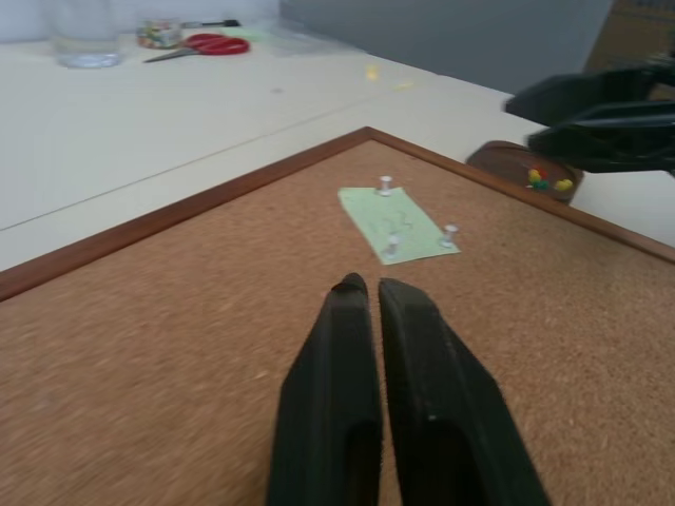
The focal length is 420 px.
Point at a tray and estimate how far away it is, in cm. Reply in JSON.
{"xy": [522, 174], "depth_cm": 33.8}
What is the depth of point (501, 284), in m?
0.222
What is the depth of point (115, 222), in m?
0.254
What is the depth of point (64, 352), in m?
0.162
